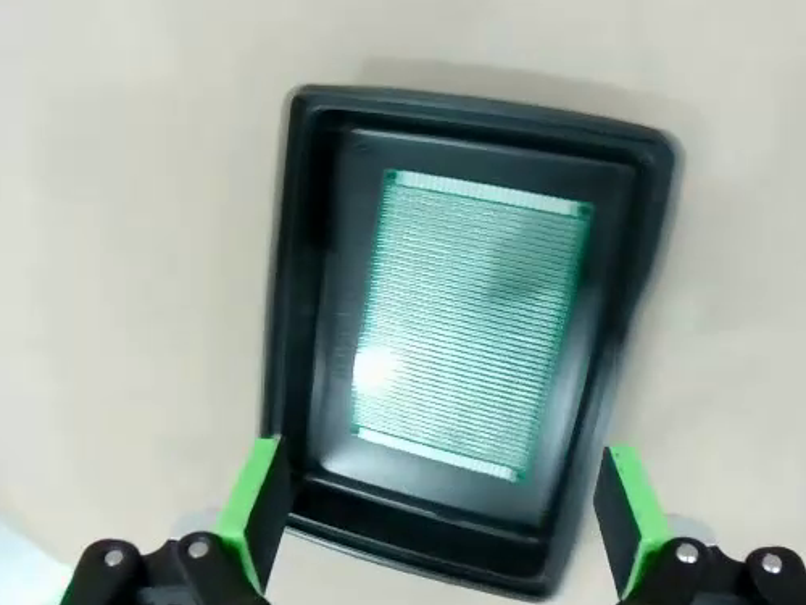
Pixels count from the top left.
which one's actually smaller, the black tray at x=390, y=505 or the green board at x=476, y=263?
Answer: green board
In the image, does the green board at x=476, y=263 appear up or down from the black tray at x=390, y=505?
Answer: up
